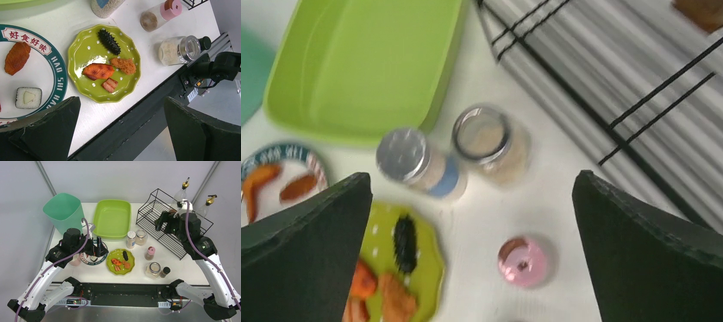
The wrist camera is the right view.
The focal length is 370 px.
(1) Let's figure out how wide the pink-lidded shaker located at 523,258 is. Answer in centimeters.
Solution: roughly 4.6 centimeters
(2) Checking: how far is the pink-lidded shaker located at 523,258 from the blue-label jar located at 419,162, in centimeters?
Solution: roughly 13.8 centimeters
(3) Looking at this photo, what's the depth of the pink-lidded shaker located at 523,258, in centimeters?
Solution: roughly 35.9 centimeters
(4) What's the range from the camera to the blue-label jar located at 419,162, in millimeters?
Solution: roughly 373 millimeters
